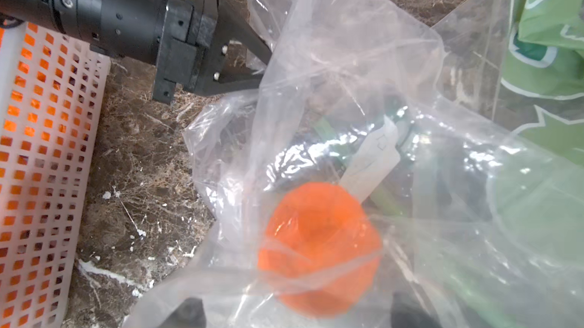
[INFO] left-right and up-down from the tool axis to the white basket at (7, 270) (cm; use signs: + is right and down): -21.8, 6.2
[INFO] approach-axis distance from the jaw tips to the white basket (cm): 7.1
